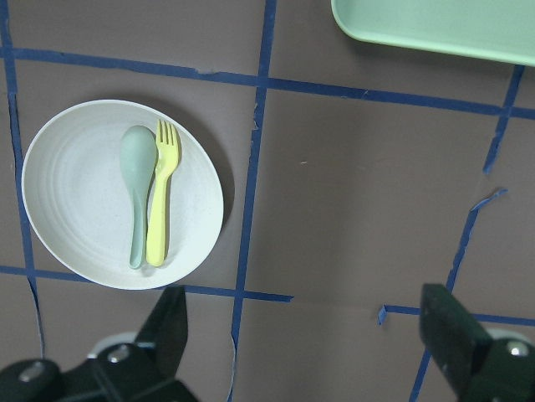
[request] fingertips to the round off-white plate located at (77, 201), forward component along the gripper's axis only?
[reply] 247 millimetres
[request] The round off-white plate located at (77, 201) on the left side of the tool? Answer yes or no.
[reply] yes
